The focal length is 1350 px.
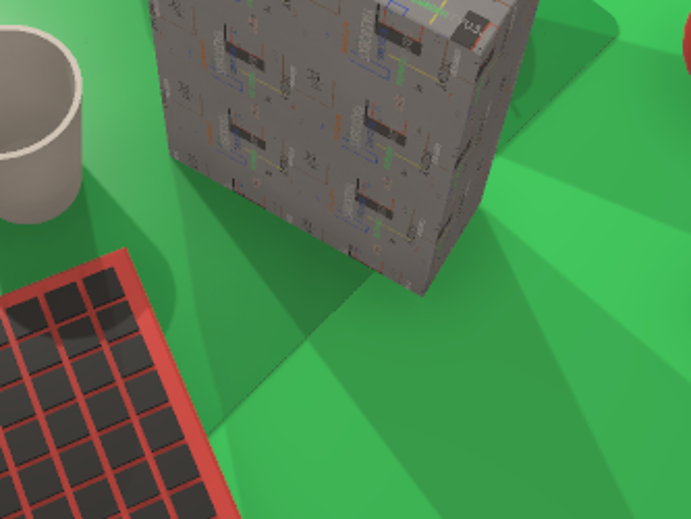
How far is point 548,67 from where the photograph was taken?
734mm

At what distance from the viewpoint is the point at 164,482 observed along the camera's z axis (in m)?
0.613

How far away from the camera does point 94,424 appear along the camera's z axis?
62.3 centimetres

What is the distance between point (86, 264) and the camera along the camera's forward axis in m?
0.658

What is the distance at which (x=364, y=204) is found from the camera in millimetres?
623

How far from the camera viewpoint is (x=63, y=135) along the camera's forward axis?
609 mm

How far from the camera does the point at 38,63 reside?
64.3cm
